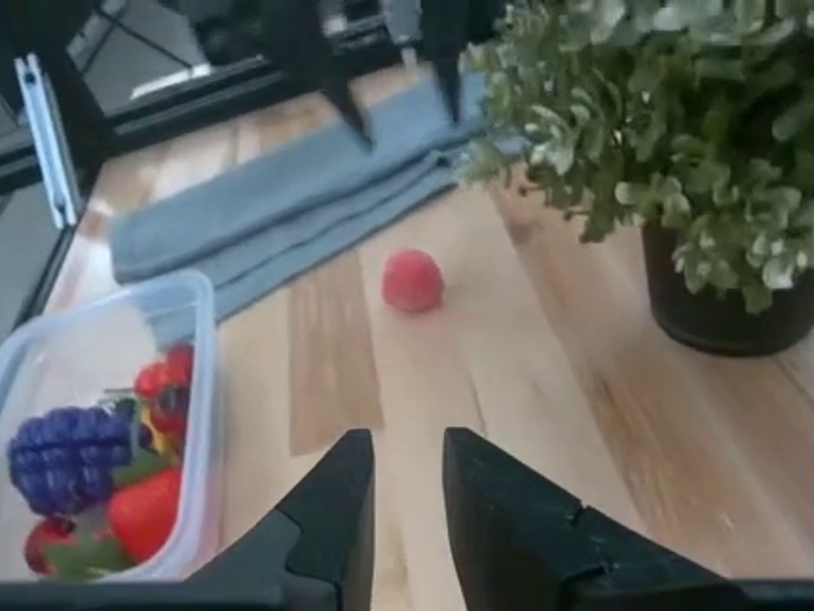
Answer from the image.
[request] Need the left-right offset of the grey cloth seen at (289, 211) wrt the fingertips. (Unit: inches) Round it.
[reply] left 2 in
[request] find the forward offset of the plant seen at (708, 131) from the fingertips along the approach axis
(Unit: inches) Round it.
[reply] roughly 3 in
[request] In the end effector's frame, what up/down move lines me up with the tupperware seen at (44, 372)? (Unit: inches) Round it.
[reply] down 3 in
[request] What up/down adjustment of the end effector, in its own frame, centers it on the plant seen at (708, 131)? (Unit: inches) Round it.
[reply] up 2 in
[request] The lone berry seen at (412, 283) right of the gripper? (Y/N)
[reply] Y
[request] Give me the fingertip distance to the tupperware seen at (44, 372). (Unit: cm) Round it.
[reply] roughly 28 cm
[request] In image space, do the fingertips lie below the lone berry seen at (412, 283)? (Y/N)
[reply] Y
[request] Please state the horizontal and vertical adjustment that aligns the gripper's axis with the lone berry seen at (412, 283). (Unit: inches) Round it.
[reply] right 1 in, down 1 in
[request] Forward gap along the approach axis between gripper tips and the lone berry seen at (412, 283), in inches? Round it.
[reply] roughly 8 in
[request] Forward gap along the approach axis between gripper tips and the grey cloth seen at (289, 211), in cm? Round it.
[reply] roughly 34 cm
